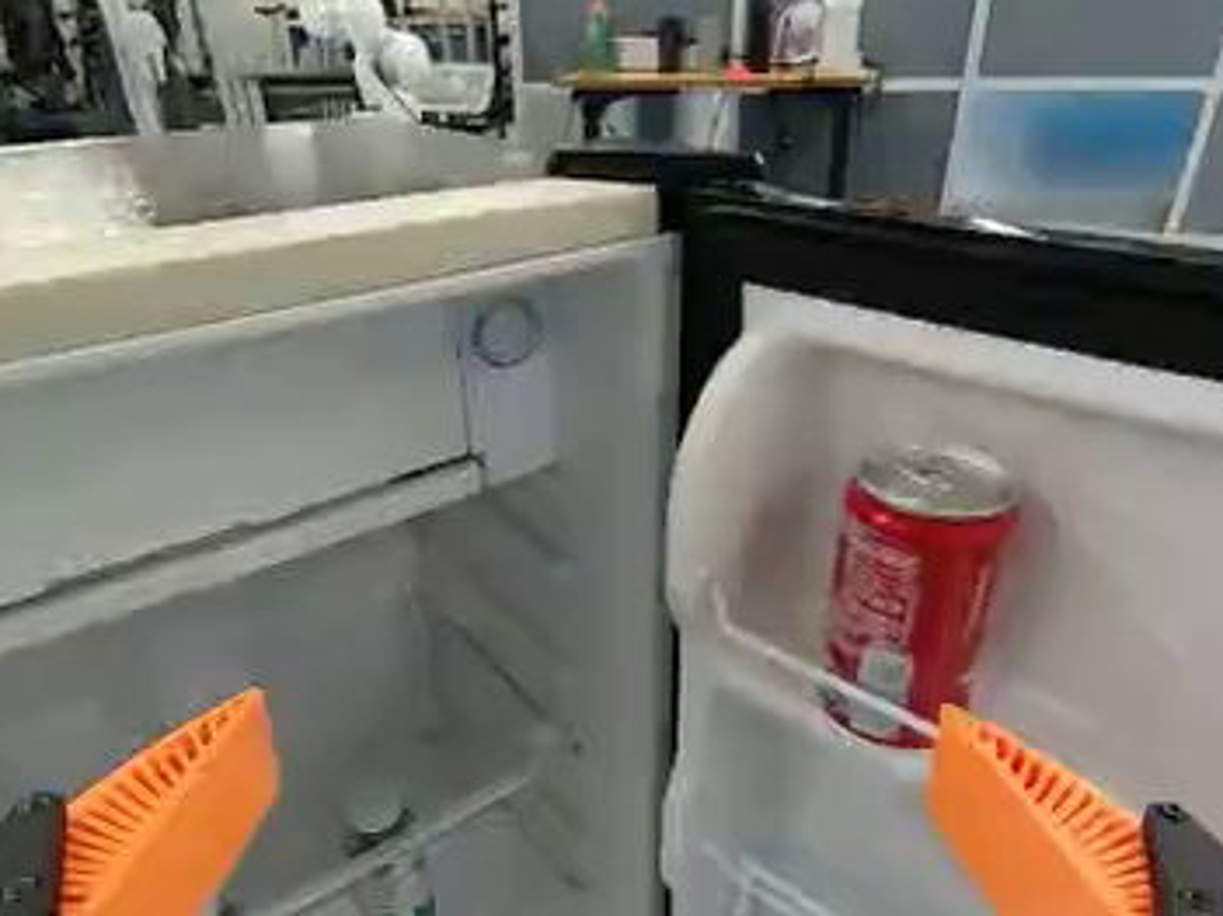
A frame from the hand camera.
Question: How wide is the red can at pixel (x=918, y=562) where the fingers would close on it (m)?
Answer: 0.050 m.

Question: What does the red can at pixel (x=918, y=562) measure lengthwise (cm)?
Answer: 8.8 cm.

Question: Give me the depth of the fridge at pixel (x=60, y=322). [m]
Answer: 0.246 m.

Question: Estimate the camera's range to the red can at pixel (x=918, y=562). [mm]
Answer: 270 mm.

